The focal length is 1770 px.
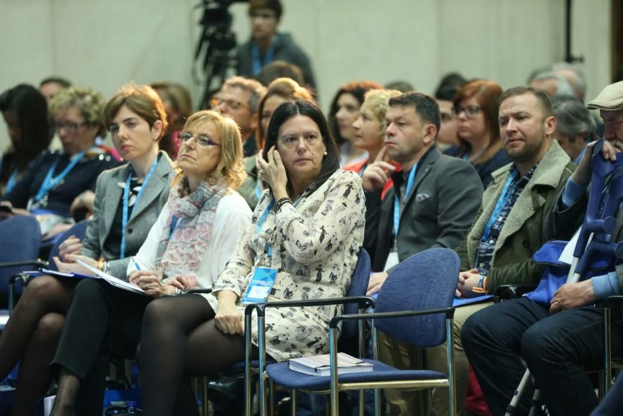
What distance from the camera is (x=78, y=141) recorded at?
36.5 feet

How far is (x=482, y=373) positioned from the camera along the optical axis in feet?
22.6

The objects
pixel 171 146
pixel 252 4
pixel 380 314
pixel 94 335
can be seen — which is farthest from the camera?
pixel 252 4

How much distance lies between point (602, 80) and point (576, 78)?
309cm

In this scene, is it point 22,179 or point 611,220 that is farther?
point 22,179

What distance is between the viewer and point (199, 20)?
15.5 m

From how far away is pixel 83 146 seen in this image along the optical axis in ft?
36.8

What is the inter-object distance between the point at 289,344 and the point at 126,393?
1147 mm

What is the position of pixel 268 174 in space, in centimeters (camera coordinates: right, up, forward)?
(-18, 14, 727)

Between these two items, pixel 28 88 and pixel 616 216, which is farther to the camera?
pixel 28 88

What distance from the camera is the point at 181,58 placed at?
1615cm

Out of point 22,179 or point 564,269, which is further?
point 22,179

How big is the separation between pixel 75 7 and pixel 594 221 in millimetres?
9908

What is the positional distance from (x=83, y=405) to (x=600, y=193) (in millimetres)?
2448

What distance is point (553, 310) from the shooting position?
6731 millimetres

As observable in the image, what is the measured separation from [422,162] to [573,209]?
1786 millimetres

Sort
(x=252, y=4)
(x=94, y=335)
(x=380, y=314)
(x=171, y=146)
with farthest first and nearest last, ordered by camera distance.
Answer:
(x=252, y=4), (x=171, y=146), (x=94, y=335), (x=380, y=314)

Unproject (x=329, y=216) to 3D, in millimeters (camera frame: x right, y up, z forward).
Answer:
(69, -34, 6840)

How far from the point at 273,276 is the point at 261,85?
4.67m

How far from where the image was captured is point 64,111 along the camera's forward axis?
36.4 feet

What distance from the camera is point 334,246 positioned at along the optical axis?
269 inches

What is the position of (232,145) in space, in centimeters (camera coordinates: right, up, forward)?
(-36, 29, 813)

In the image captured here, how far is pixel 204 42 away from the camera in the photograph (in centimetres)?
1555
